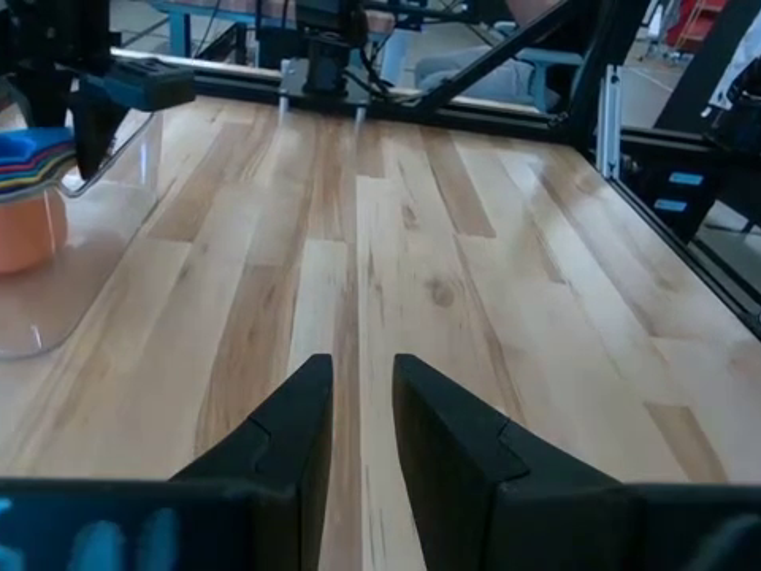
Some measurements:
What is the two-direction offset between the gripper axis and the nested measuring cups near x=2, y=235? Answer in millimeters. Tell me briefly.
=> You'd move 215 mm left and 23 mm down.
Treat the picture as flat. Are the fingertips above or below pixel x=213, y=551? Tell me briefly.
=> The fingertips appear above pixel x=213, y=551 in the picture.
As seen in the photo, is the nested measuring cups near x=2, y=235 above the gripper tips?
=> Yes.
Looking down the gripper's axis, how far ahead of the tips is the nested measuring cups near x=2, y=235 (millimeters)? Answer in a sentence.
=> The approach depth from the fingertips to the nested measuring cups near x=2, y=235 is about 220 mm.
